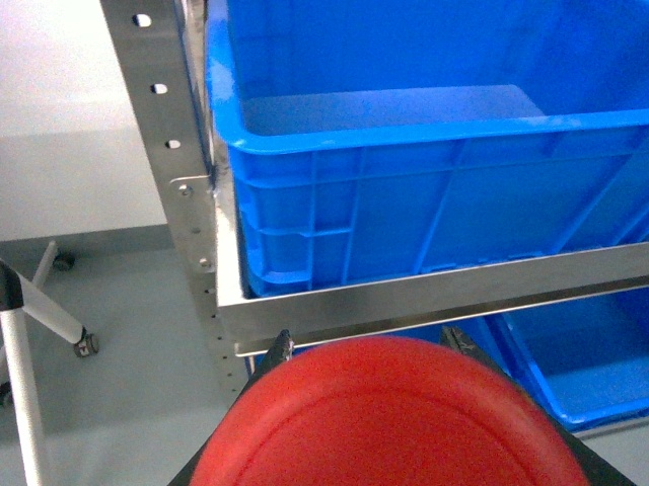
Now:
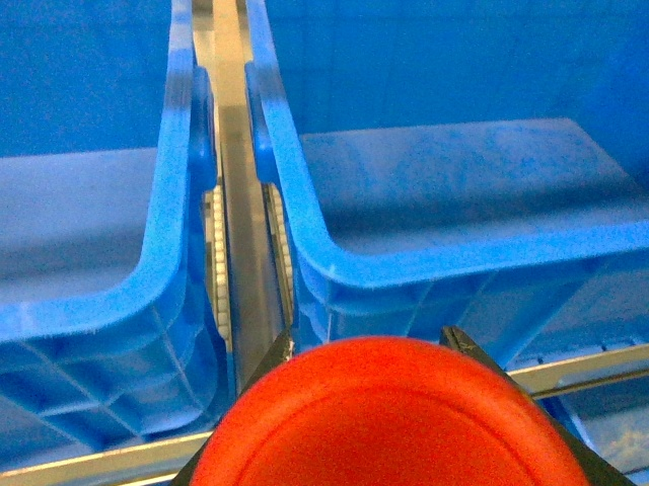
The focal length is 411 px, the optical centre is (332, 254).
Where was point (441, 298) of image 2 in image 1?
[332, 176]
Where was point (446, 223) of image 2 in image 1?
hidden
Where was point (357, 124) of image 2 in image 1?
[318, 87]
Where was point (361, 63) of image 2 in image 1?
[317, 29]
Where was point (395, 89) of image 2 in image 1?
[351, 55]
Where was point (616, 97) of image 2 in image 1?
[548, 63]
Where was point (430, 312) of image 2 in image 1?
[329, 194]
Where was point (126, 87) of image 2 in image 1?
hidden
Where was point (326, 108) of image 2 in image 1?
[289, 72]
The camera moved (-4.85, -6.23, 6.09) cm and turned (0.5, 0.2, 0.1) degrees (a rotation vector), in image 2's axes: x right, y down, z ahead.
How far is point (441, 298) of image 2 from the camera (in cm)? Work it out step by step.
In image 1: (332, 176)
Lens distortion: small
Without the rotation = (332, 176) rotated by (-0.5, -0.2, -0.1) degrees = (330, 180)
Parallax in y = 180 − 298 = -118 px
Pixels from centre = 180 − 254 = -74 px
Depth = (focal length × move down − pixels from centre × move ahead) ÷ parallax = (411 × (-6.23) − (-74) × 6.09) ÷ (-118) = (-2560.53 − (-450.66)) ÷ (-118) = -2109.87 ÷ (-118) = 17.9 cm
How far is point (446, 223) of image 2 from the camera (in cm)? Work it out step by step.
In image 1: hidden, so can't triangulate
Estimated depth ≈ 40.9 cm
